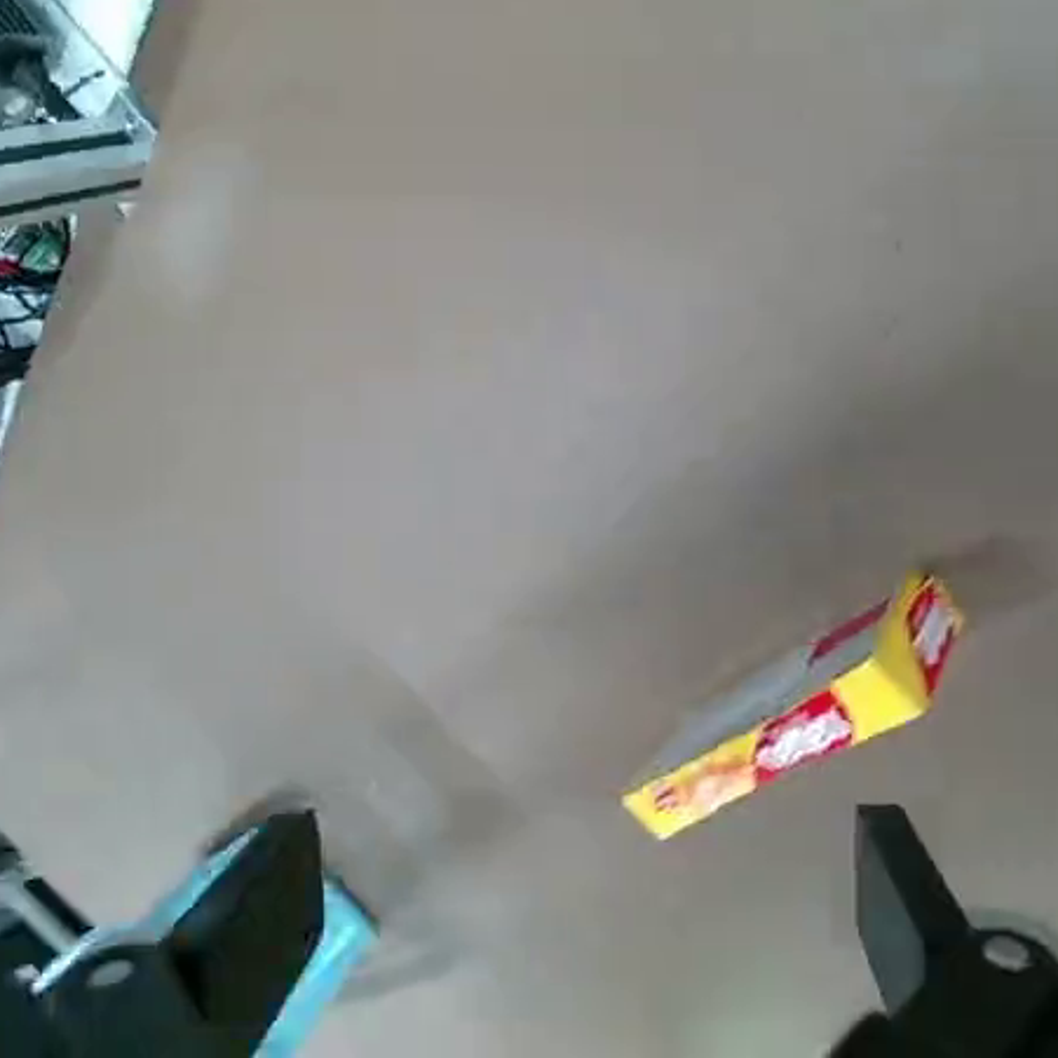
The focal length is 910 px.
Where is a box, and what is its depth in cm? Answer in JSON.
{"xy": [859, 681], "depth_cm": 42.1}
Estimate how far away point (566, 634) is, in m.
0.617
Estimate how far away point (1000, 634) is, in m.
0.481
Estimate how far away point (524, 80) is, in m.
0.446
